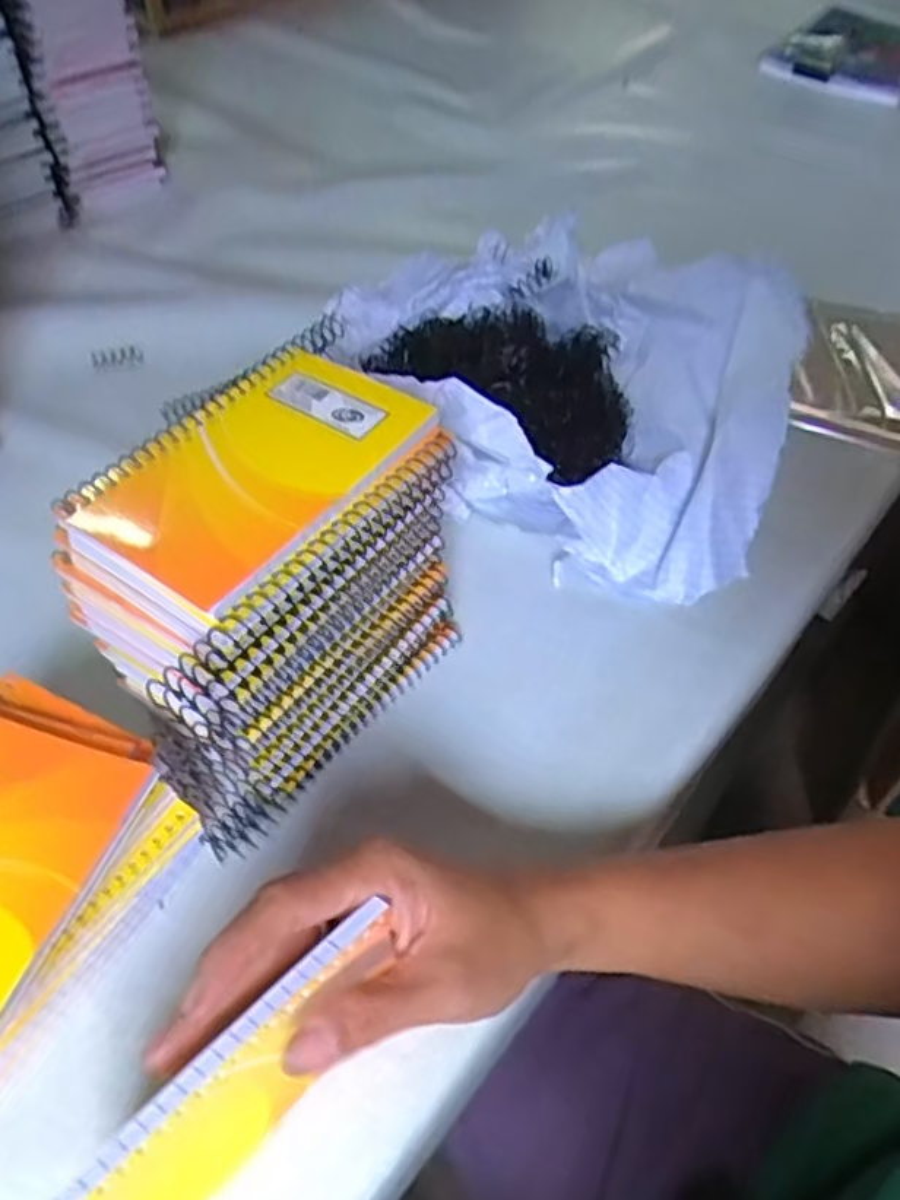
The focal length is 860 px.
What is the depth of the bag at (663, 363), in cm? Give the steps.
Endpoints: (330, 354), (804, 354)
Physical size ~ 27.2 cm
Size in pixels = 804 - 330 = 474 px
Depth = focal length * physical size / size in pixels = 860 * 27.2 / 474 = 49.4 cm
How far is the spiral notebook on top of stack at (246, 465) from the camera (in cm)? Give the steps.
Endpoints: (129, 585), (406, 392)
Physical size ~ 13.1 cm
Size in pixels = sqrt((406 - 129)**2 + (585 - 392)**2) = 338 px
Depth = focal length * physical size / size in pixels = 860 * 13.1 / 338 = 33.3 cm
